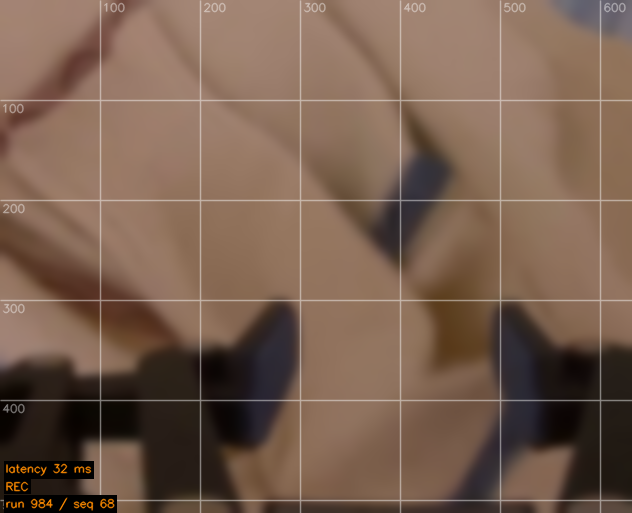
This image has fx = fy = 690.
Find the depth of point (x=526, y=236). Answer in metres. Around 0.187 m.
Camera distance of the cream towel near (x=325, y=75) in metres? Roughly 0.223 m.
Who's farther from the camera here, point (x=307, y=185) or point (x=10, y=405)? point (x=307, y=185)
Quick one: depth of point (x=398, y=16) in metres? It's about 0.218 m away.
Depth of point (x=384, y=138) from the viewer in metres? It's about 0.215 m away.
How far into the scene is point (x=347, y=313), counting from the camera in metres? The depth is 0.218 m.
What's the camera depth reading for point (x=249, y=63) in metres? Roughly 0.229 m.
